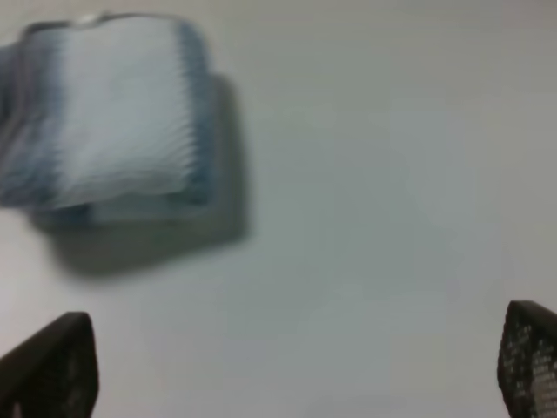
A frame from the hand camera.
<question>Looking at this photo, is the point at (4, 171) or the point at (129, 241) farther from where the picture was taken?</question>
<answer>The point at (129, 241).</answer>
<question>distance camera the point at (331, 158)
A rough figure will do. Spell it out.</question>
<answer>Four hundred sixty-three millimetres.</answer>
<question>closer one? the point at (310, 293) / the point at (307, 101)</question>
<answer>The point at (310, 293).</answer>
